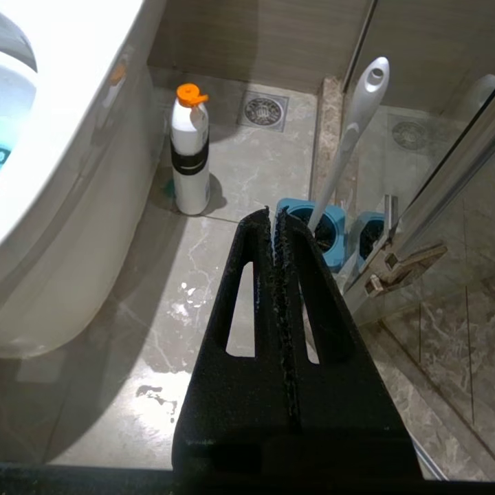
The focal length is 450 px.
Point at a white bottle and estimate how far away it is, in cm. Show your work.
Location: (190, 155)
Endpoints: (171, 149), (209, 148)
Apparent span = sqrt((209 - 171)^2 + (149 - 148)^2) = 38 px
Actual span ≈ 5.8 cm
Depth = focal length * actual span / apparent span = 450 * 5.8 / 38 = 68.7 cm
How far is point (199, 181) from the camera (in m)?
0.740
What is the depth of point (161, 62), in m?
0.986
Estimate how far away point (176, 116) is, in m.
0.628
